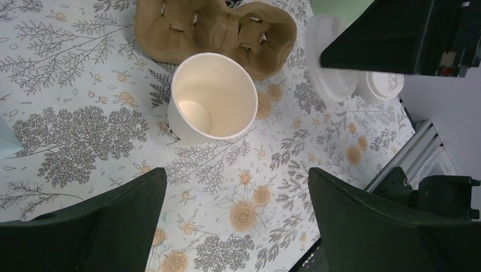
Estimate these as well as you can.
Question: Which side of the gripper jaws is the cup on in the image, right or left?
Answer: left

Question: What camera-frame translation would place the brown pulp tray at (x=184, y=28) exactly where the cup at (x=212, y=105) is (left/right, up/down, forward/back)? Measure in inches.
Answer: 1.7 right, 4.4 down and 0.7 back

